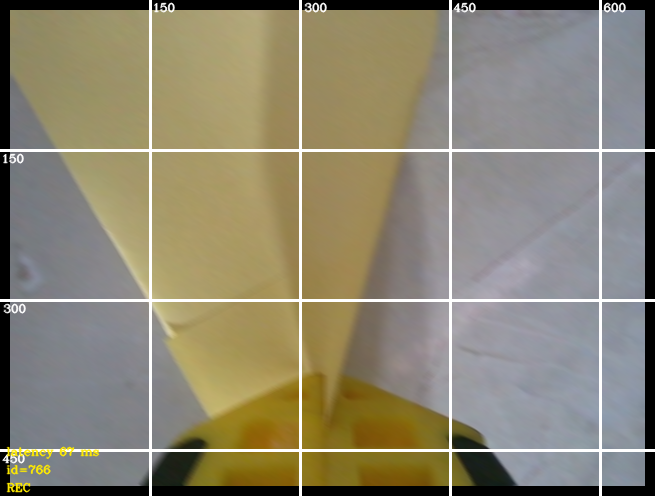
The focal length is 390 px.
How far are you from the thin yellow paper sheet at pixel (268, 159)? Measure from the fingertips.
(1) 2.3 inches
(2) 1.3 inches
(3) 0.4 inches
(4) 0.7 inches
1
